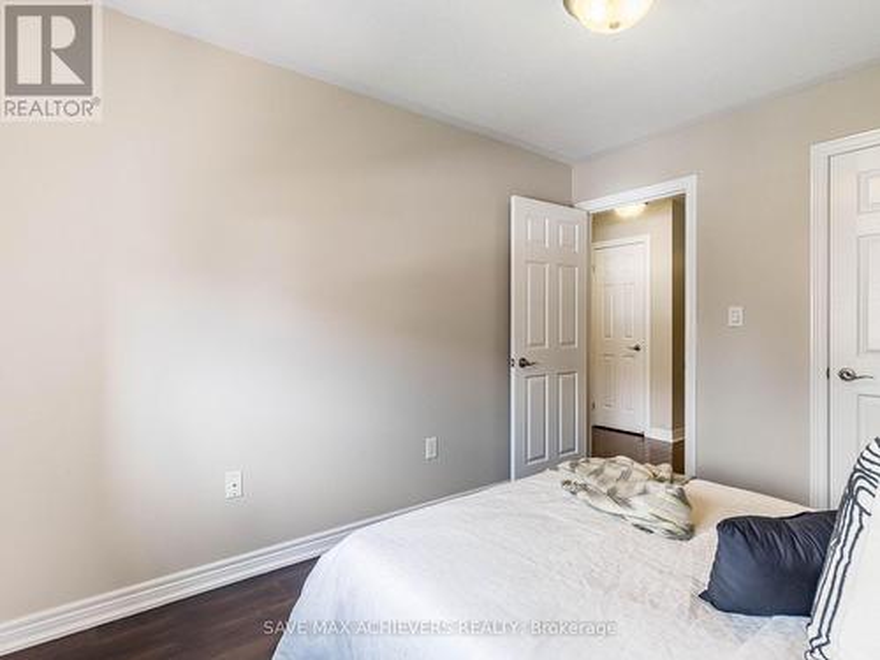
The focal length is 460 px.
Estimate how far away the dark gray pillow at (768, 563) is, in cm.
95.4
